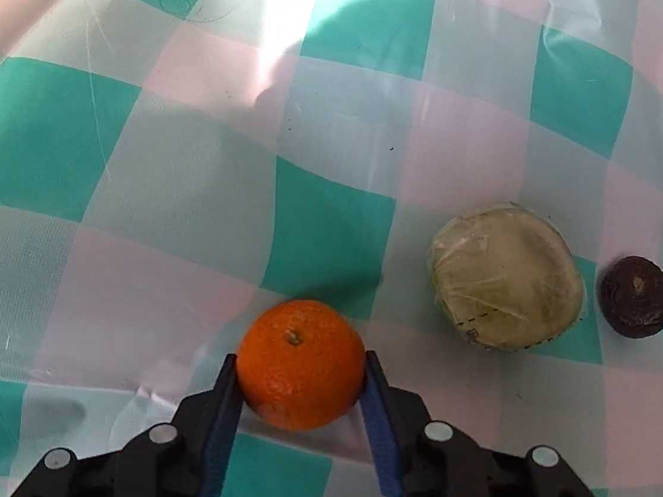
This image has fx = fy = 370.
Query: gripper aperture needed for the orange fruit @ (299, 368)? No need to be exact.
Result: 4 cm
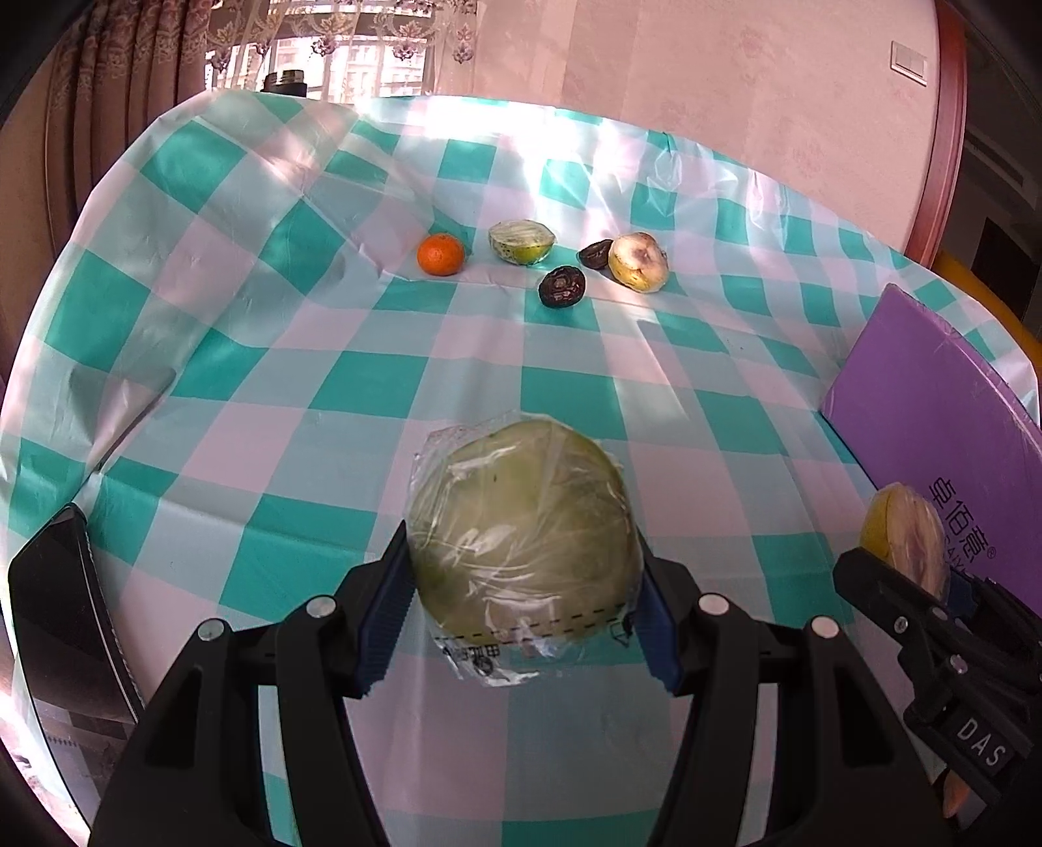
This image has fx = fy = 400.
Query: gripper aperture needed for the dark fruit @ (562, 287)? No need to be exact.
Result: 4 cm
